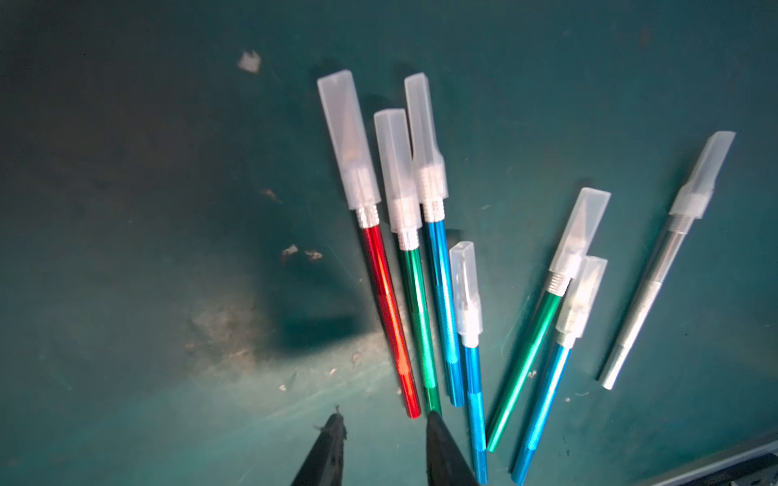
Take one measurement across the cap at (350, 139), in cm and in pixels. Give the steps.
Physical size ≈ 1.2 cm
Edge pixels: (332, 144), (366, 136)
Apparent size = √((366 − 332)² + (144 − 136)²) = 35 px
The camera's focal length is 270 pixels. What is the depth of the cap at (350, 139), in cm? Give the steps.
Distance = focal length × physical size / apparent size = 270 × 1.2 / 35 = 9.3 cm
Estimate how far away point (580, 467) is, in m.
0.197
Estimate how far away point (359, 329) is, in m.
0.123
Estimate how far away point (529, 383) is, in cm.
15.9
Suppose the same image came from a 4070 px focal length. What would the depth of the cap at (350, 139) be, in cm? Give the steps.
Distance = focal length × physical size / apparent size = 4070 × 1.2 / 35 = 139.5 cm
